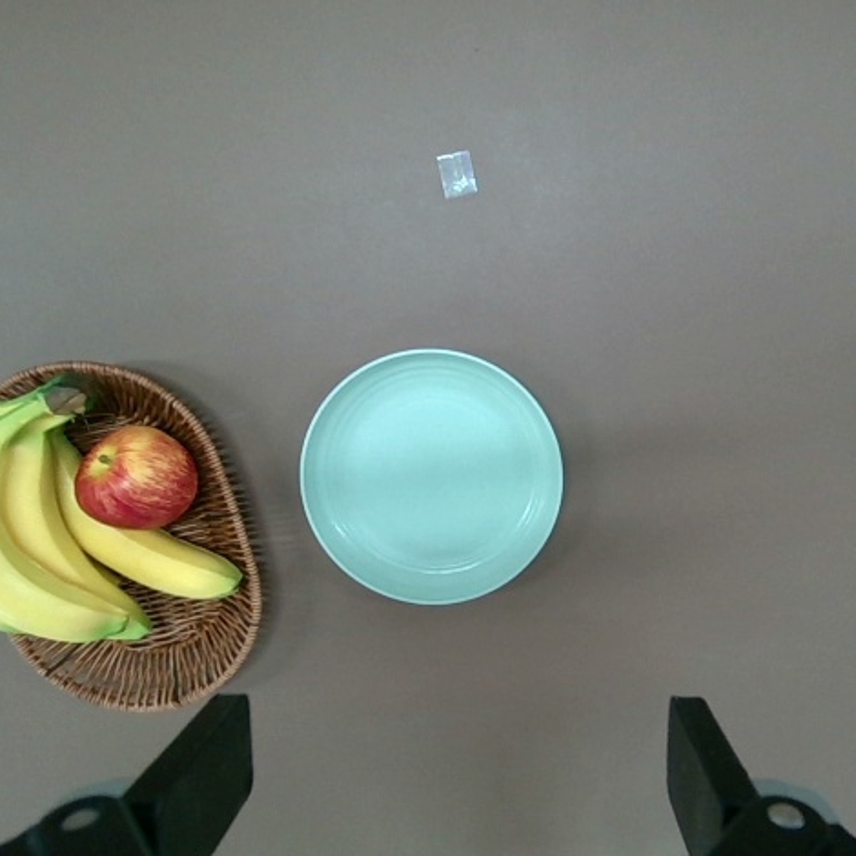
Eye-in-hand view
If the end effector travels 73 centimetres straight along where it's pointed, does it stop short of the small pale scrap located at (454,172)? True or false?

false

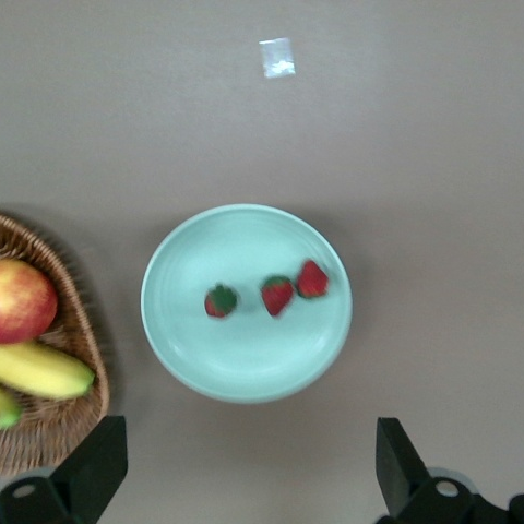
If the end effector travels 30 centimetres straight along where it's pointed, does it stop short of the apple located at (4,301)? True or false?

false

